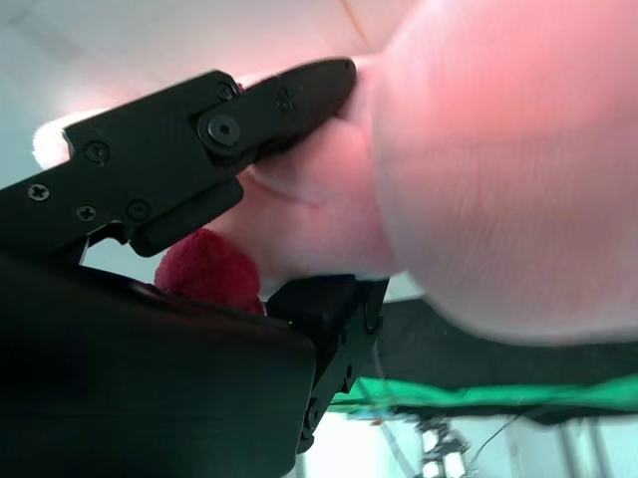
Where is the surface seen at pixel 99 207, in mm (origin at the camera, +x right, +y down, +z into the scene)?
(-37, -6, 64)

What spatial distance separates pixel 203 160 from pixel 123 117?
16 millimetres

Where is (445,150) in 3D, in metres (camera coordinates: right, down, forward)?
(0.027, -0.020, 0.085)

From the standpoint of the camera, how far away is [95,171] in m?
0.064

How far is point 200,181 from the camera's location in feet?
0.248

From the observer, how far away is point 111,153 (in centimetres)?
6.5

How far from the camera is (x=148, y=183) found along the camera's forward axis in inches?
2.71

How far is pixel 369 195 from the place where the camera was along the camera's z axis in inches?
3.89

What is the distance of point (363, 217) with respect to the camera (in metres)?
0.102

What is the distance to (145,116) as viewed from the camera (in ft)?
0.224

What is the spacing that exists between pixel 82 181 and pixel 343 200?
0.189ft

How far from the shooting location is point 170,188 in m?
0.071

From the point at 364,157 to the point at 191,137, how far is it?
0.042 meters

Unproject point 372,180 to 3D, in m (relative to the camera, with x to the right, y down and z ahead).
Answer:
(0.013, -0.015, 0.098)

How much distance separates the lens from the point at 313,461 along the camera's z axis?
53.80 inches
